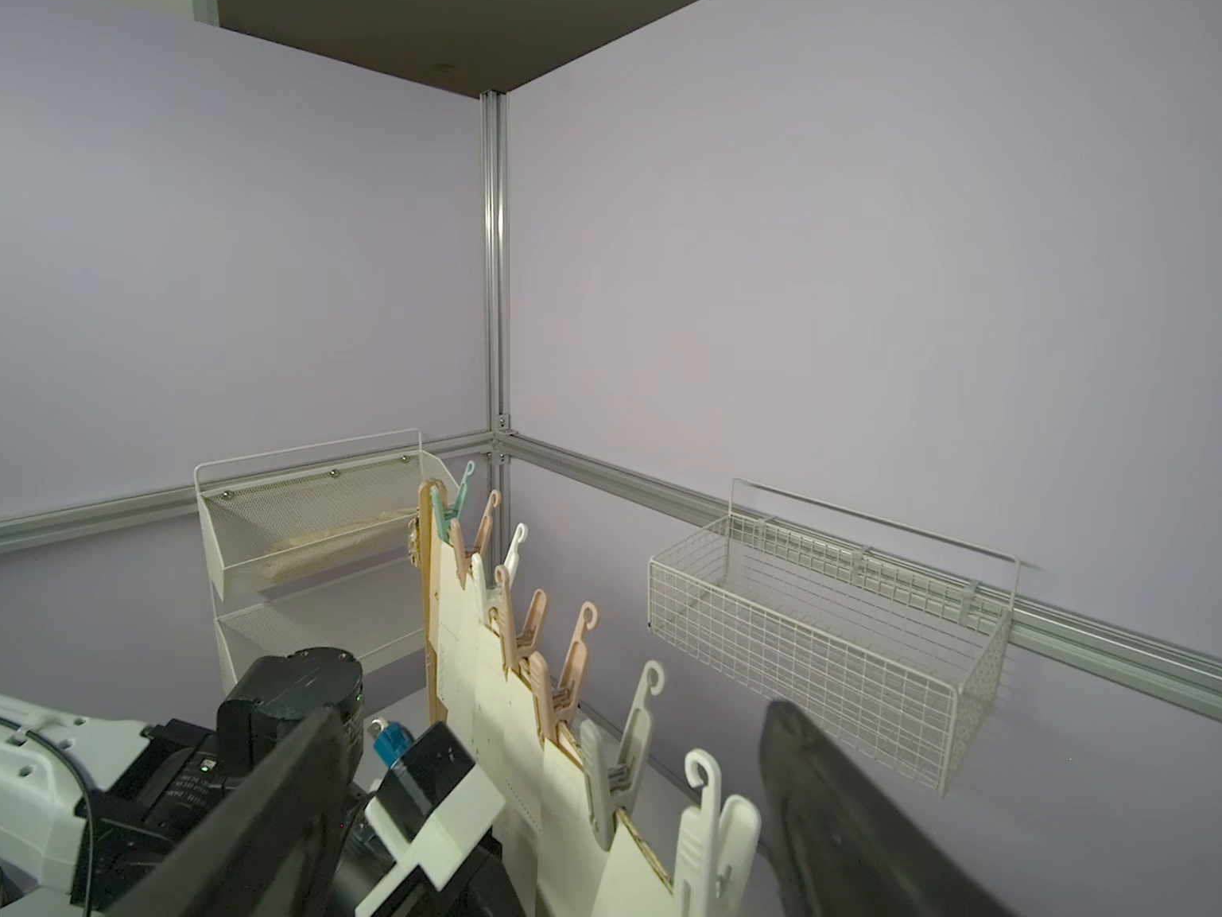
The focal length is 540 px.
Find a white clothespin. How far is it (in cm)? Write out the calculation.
Pixel: (718, 829)
Opposite edges: (679, 831), (757, 839)
Apparent size = sqrt((757 - 679)**2 + (839 - 831)**2) = 78 px
Real size ~ 2.6 cm
Depth = focal length * real size / apparent size = 540 * 2.6 / 78 = 18.0 cm
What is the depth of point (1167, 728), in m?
0.403
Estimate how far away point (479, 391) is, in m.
0.980
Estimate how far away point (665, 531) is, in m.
0.746
